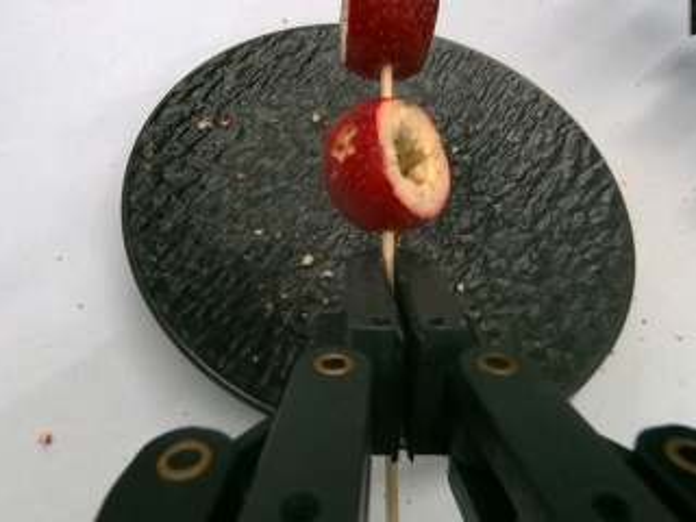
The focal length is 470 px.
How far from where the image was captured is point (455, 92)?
24.0 centimetres

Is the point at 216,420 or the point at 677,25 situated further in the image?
the point at 677,25

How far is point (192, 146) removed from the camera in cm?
19.7

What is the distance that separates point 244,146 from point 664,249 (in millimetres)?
203

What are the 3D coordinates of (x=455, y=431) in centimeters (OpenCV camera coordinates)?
(1.7, 2.8, 7.6)

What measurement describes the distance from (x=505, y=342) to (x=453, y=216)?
61 mm

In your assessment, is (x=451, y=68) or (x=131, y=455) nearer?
(x=131, y=455)

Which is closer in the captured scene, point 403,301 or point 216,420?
point 403,301

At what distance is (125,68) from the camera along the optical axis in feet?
0.784

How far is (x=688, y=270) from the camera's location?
22.2 centimetres

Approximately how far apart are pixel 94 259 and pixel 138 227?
3.2 centimetres

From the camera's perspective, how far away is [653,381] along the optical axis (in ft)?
0.626

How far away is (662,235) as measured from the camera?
0.231m

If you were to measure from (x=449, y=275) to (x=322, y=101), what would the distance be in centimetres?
10.5

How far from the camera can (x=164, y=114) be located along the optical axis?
0.198 meters

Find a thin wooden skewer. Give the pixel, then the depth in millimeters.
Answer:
[388,255], 104 millimeters

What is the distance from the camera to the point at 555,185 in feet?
0.705

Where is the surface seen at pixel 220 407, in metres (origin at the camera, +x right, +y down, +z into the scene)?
(-0.044, 0.051, 0.163)
